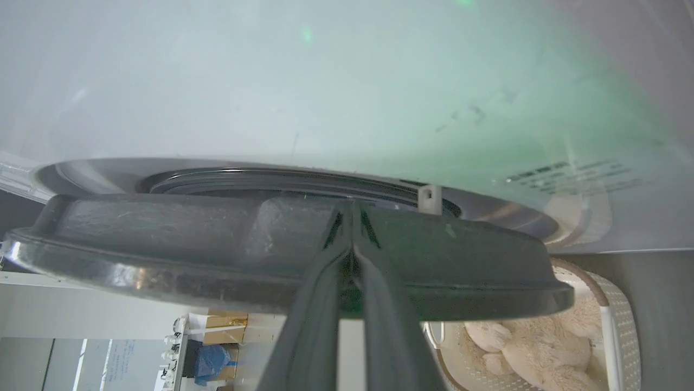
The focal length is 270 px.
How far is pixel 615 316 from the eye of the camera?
11.78 inches

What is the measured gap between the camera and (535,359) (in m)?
0.397

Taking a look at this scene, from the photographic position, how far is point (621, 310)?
0.320 m

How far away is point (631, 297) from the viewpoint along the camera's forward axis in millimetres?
370

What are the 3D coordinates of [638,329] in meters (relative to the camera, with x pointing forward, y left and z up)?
(0.340, -0.400, -0.190)

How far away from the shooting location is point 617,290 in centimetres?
35.3

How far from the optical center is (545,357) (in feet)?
1.275

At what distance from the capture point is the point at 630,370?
0.917ft

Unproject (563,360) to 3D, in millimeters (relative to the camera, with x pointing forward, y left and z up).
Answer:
(377, -320, -250)

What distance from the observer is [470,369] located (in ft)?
1.617

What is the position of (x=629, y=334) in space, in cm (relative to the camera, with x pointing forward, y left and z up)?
(31.4, -35.6, -18.1)

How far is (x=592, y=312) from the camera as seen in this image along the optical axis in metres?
0.387

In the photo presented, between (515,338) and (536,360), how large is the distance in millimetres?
39
